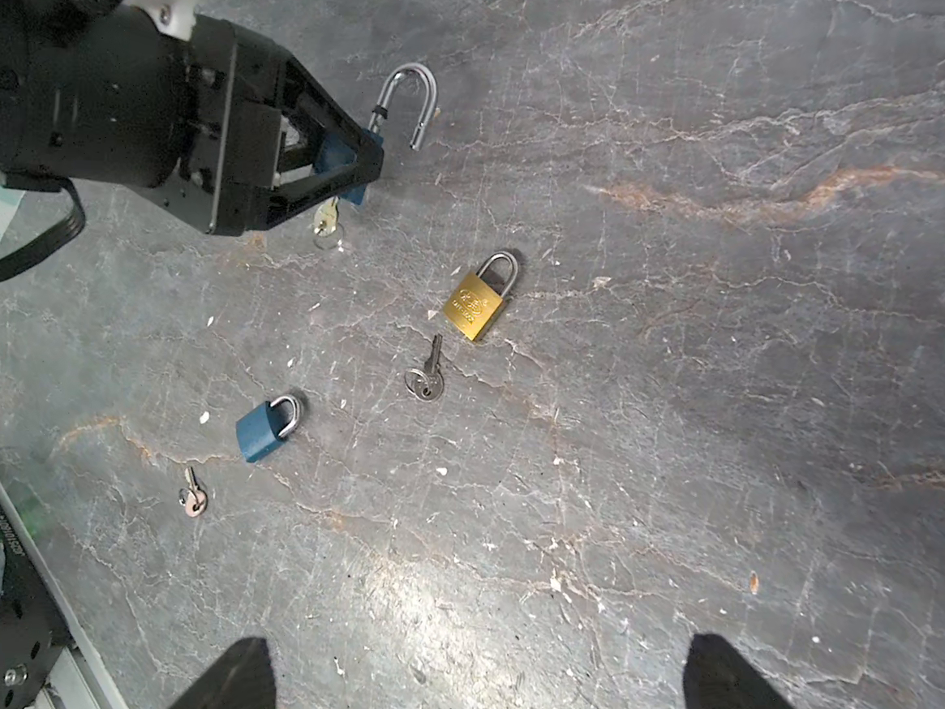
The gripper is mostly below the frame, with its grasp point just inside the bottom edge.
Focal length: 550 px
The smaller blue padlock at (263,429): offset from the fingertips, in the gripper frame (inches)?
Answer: left 4.7, down 3.1, forward 7.8
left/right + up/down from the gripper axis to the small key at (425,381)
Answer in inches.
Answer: left 1.0, down 1.7
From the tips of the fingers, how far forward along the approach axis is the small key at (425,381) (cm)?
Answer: 18.3
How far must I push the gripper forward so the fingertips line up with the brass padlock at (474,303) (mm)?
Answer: 188
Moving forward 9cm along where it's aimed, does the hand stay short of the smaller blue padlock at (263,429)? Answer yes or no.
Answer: yes
